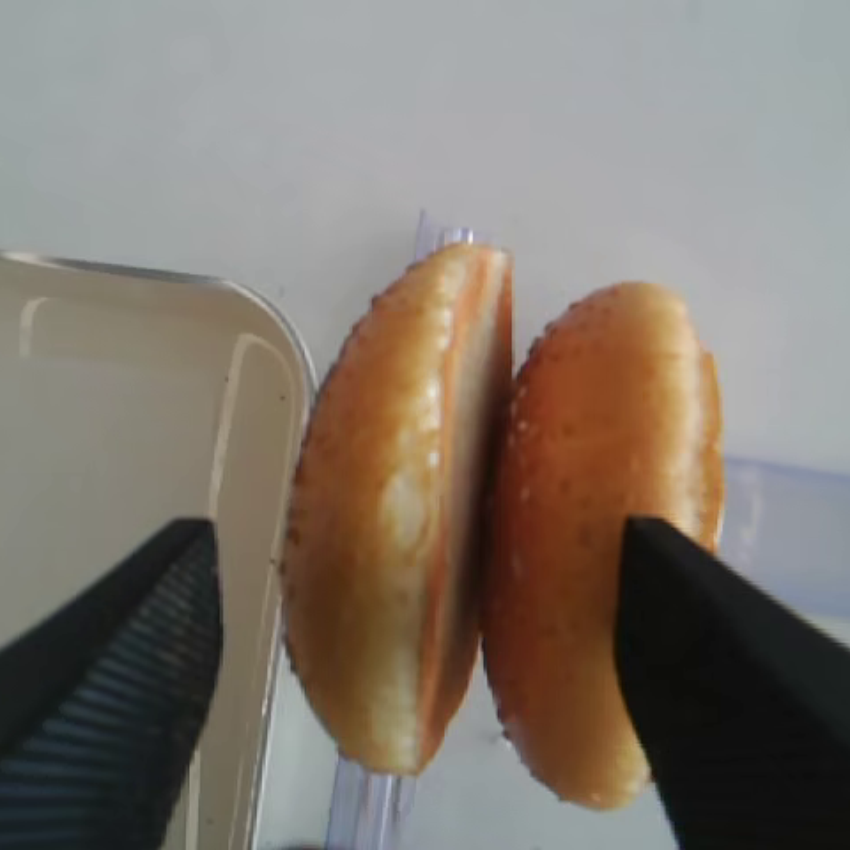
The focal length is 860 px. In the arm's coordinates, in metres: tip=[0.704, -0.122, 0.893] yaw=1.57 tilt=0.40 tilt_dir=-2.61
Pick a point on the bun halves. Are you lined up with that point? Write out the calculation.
Bun halves: pixel (505, 530)
Spot straight below the gripper: (421, 571)
Error right in the picture ≈ 0.010 m
Error up in the picture ≈ 0.003 m
Picture right, in the arm's axes = (cos(yaw), sin(yaw)) = (cos(1.57), sin(1.57)) = (0.001, 1.000)
Picture up, in the arm's axes = (-sin(yaw), cos(yaw)) = (-1.000, 0.001)
Move = error right × picture right + error up × picture up = 0.010 × (0.001, 1.000) + 0.003 × (-1.000, 0.001) = (-0.003, 0.010) m
Target = tip + move = (0.704, -0.122) + (-0.003, 0.010) = (0.701, -0.112) m
Length of the move = √((-0.003)² + 0.010²) = 0.010 m
Lined up (within 0.02 m)? 0.010 < 0.02, so yes
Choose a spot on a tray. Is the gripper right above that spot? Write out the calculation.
Tray: pixel (45, 463)
Spot straight below the gripper: (421, 571)
Error right in the picture ≈ -0.124 m
Error up in the picture ≈ 0.003 m
Picture right, in the arm's axes = (cos(yaw), sin(yaw)) = (cos(1.57), sin(1.57)) = (0.001, 1.000)
Picture up, in the arm's axes = (-sin(yaw), cos(yaw)) = (-1.000, 0.001)
Move = error right × picture right + error up × picture up = -0.124 × (0.001, 1.000) + 0.003 × (-1.000, 0.001) = (-0.003, -0.124) m
Target = tip + move = (0.704, -0.122) + (-0.003, -0.124) = (0.701, -0.246) m
Length of the move = √((-0.003)² + (-0.124)²) = 0.124 m
Lined up (within 0.02 m)? 0.124 ≥ 0.02, so no
